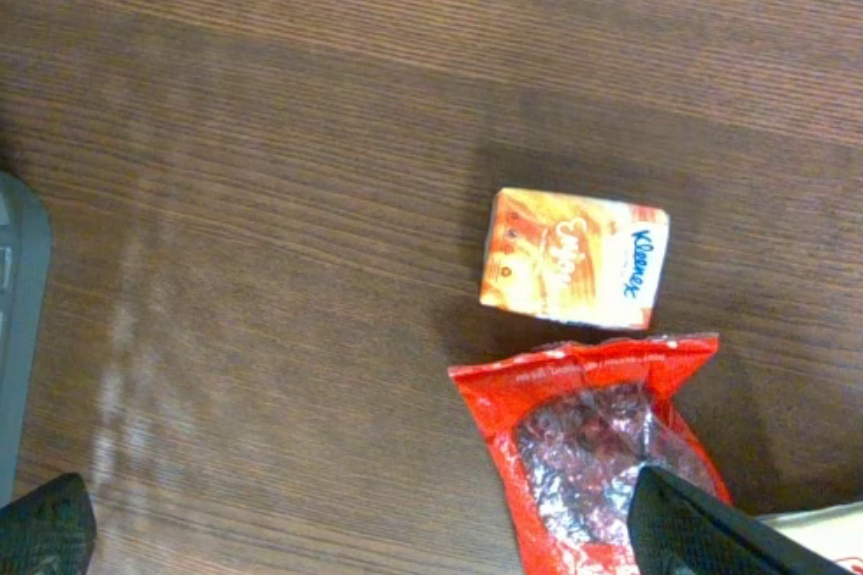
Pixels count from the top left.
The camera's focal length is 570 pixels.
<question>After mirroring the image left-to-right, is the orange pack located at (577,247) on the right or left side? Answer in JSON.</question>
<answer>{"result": "left"}</answer>
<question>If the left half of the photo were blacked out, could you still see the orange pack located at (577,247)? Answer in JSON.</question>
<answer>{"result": "yes"}</answer>
